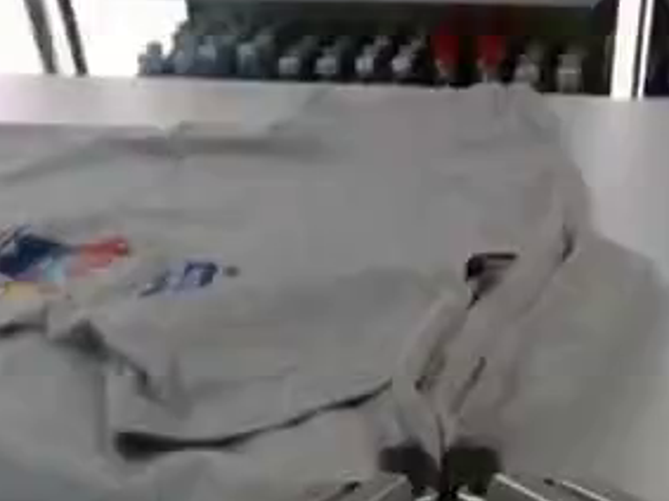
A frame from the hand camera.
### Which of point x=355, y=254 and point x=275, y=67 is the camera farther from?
Point x=275, y=67

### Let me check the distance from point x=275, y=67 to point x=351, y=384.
128 cm

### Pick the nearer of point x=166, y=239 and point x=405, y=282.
Point x=405, y=282

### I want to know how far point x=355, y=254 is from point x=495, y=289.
8 cm

